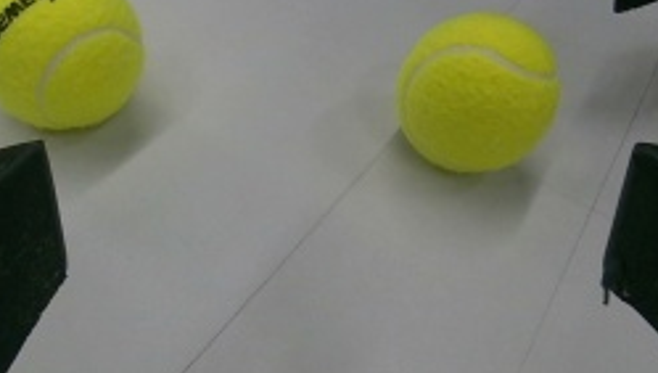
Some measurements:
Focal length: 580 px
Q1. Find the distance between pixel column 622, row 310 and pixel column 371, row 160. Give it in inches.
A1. 4.7 in.

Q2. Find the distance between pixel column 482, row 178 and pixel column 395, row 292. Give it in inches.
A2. 3.2 in.

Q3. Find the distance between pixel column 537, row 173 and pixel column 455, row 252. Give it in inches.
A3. 2.8 in.

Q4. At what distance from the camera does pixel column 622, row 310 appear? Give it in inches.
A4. 9.0 in.

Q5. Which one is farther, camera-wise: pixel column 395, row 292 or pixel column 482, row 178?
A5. Pixel column 482, row 178.

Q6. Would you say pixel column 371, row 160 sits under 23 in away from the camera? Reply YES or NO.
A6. YES.

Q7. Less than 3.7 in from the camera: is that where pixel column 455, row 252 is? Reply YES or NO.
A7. NO.

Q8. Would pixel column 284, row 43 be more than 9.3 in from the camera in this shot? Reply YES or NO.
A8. YES.

